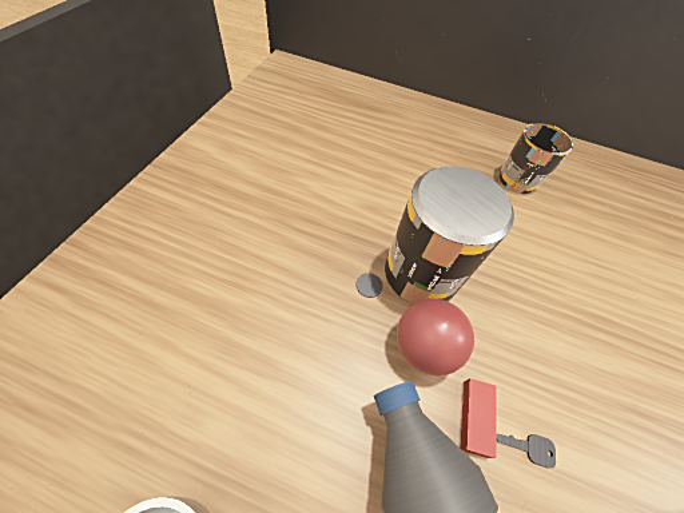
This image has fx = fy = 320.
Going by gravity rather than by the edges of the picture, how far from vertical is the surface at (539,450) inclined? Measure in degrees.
90°

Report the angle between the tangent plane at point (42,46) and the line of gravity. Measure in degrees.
0°

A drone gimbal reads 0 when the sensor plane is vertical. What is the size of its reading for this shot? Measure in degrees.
57°

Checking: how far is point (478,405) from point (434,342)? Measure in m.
0.07 m

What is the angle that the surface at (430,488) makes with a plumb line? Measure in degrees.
59°

